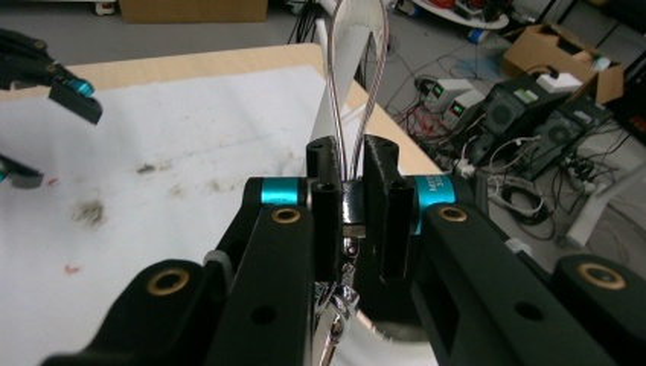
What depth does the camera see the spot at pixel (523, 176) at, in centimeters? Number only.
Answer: 150.5
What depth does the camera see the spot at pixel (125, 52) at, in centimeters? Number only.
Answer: 149.1
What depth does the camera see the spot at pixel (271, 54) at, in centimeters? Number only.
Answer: 54.9
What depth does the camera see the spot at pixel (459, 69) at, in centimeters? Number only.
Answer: 206.9
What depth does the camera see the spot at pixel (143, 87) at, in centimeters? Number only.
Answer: 41.8
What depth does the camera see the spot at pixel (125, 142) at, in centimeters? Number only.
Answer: 35.7
